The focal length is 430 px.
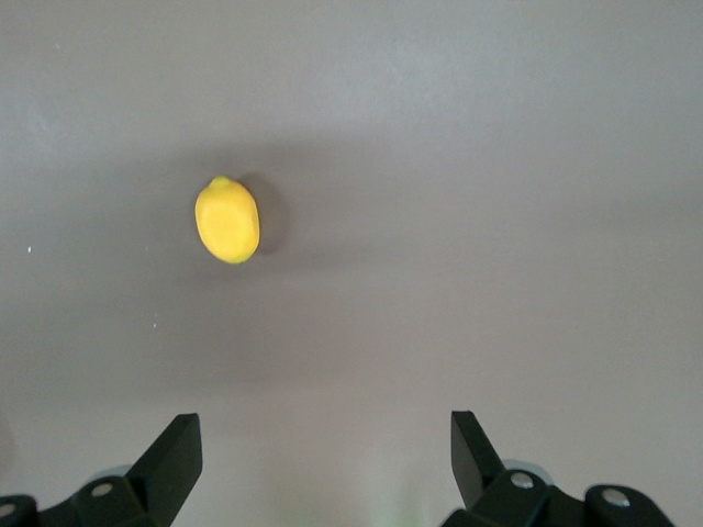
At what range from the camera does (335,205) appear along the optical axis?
0.475 metres

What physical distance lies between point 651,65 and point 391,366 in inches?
17.29

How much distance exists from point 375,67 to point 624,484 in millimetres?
682

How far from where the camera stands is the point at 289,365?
543mm

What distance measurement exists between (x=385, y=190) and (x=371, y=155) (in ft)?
0.134

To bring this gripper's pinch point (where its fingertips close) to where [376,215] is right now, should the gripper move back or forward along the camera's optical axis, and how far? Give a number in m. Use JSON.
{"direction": "forward", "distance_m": 0.317}

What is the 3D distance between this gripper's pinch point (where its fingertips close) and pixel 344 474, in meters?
0.506

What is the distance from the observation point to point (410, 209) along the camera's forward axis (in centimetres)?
47.9

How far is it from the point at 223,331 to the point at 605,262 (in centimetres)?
47.1

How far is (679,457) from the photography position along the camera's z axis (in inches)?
24.12

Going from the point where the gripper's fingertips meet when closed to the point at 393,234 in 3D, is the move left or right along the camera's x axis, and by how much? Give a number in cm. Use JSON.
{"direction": "right", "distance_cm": 5.6}

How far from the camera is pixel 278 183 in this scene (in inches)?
18.33

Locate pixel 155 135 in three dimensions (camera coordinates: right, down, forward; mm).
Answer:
(-209, -137, 445)

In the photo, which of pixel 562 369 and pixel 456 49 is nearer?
pixel 456 49

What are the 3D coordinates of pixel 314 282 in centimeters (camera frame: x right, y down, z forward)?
(-4.7, 2.1, 50.6)

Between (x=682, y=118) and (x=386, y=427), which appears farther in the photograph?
(x=386, y=427)

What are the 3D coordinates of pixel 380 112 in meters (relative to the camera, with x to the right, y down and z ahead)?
(0.027, -0.160, 0.443)

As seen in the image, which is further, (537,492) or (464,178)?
(464,178)

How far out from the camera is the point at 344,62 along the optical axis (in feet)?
1.397

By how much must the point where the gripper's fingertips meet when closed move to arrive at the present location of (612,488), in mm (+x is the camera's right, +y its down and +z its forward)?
(71, -8, -65)

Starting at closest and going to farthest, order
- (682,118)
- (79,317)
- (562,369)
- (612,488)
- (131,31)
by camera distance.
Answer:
(612,488) → (131,31) → (682,118) → (79,317) → (562,369)

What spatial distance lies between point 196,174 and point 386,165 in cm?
20.6

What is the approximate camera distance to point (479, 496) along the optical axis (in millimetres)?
115

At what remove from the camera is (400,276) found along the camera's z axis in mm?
506

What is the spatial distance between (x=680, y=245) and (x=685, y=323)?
11.0cm

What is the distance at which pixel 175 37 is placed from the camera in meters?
0.414

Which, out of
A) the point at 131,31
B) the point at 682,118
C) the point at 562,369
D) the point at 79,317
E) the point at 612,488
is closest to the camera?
the point at 612,488
